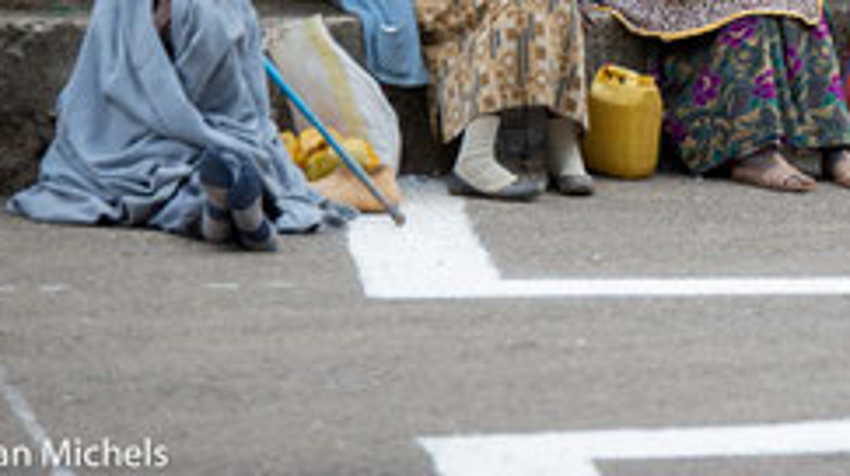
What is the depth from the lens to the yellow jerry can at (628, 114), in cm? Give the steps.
Edge pixels: (622, 65), (622, 180)
Physical size across the view ≈ 31.5 cm
Apparent size = 180 - 65 = 115 px
Focal length ≈ 6240 px
Depth = focal length · physical size / apparent size = 6240 · 31.5 / 115 = 1709.2 cm
